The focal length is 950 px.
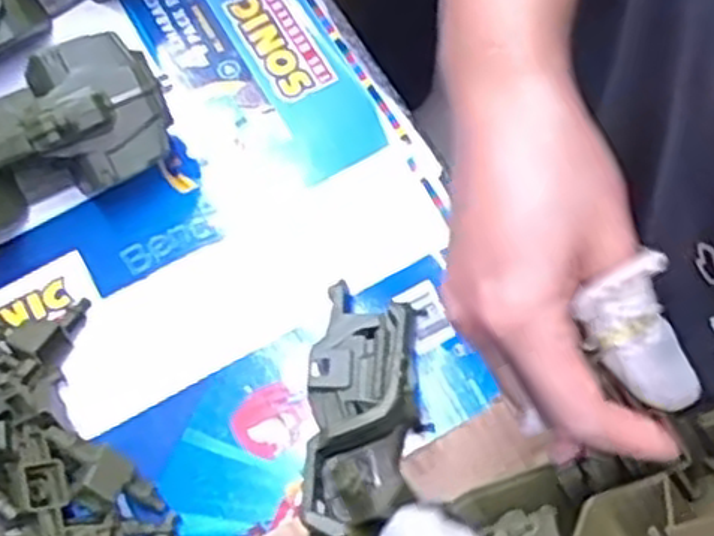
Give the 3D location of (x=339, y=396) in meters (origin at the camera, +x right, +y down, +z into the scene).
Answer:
(-0.009, 0.064, 0.476)

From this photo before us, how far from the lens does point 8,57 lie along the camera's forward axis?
0.591 meters

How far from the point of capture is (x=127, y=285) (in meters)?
0.533

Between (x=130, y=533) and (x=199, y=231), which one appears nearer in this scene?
(x=130, y=533)

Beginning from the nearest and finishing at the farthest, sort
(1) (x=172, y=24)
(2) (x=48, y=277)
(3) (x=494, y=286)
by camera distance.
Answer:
1. (3) (x=494, y=286)
2. (2) (x=48, y=277)
3. (1) (x=172, y=24)

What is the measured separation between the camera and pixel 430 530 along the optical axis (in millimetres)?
295

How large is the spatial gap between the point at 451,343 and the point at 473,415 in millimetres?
40

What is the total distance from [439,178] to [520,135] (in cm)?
26.3

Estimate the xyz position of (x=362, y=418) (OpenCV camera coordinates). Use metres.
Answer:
(0.003, 0.071, 0.453)

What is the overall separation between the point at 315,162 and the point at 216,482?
0.189 metres

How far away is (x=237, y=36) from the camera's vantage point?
1.931 ft

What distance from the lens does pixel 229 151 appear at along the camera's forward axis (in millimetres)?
562

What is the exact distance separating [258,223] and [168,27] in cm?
16.3

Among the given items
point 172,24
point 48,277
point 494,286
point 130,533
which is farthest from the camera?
point 172,24

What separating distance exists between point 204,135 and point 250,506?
0.220 m

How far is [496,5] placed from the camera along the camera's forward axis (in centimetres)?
28.9

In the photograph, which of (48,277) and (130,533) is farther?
(48,277)

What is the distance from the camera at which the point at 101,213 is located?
0.554 metres

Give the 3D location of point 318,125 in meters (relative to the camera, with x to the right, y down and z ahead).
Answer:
(-0.023, -0.085, 0.563)

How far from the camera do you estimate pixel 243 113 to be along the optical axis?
569 mm

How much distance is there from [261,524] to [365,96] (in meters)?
0.252

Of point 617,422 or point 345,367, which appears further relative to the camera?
point 345,367

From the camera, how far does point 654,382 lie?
0.286m
